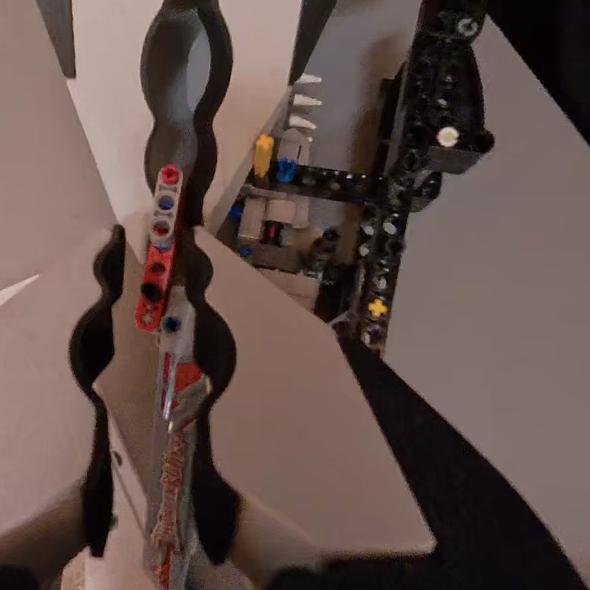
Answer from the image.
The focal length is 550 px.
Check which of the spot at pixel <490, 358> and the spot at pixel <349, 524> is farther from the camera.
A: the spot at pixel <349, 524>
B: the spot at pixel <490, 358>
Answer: B: the spot at pixel <490, 358>
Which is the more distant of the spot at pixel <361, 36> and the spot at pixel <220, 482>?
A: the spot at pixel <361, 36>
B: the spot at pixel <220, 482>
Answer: A: the spot at pixel <361, 36>
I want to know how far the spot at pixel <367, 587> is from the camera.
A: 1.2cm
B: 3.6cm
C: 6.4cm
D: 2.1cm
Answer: C: 6.4cm
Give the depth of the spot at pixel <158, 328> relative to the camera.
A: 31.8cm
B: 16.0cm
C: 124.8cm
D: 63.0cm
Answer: B: 16.0cm
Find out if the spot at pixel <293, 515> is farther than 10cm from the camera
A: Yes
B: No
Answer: B: No
